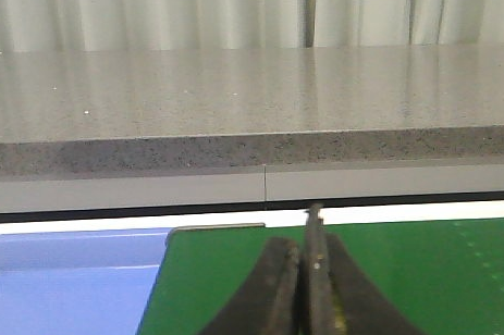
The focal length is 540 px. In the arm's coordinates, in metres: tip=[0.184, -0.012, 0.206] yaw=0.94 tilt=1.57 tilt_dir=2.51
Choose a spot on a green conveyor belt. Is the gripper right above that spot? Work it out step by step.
Green conveyor belt: at (475, 274)
Going straight down, the gripper lands: below the image
Offset right in the image ≈ 0.125 m
Offset up in the image ≈ 0.219 m
Image right, in the arm's axes = (cos(yaw), sin(yaw)) = (cos(0.94), sin(0.94)) = (0.590, 0.808)
Image up, in the arm's axes = (-sin(yaw), cos(yaw)) = (-0.808, 0.590)
Move = offset right * image right + offset up * image up = 0.125 * (0.590, 0.808) + 0.219 * (-0.808, 0.590) = (-0.103, 0.230) m
Target = tip + move = (0.184, -0.012) + (-0.103, 0.230) = (0.081, 0.218) m
Length of the move = sqrt((-0.103)^2 + 0.230^2) = 0.252 m
Lined up (within 0.02 m)? 0.252 >= 0.02, so no
